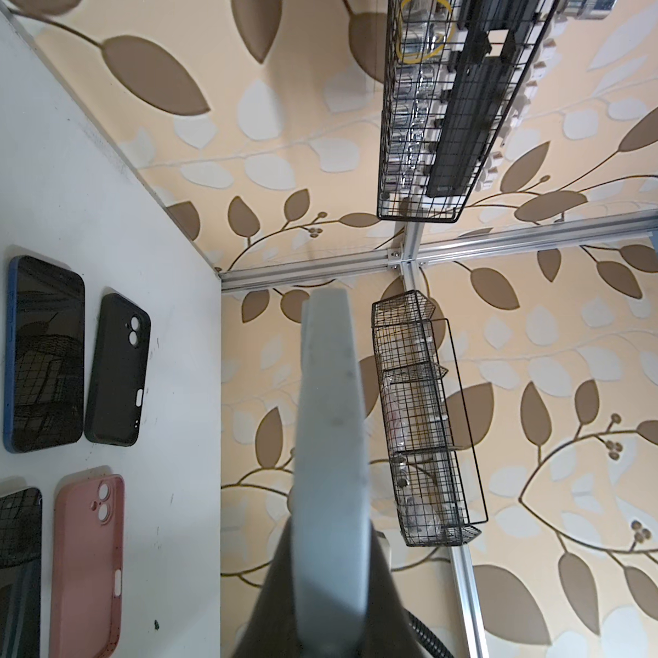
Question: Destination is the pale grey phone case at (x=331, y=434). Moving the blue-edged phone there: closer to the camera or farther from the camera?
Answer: Closer.

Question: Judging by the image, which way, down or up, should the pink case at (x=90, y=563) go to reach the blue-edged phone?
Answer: Up.

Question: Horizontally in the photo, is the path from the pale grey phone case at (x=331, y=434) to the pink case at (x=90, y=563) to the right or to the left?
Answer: Left.

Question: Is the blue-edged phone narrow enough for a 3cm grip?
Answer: No.

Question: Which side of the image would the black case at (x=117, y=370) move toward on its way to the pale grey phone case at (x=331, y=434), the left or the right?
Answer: Right.

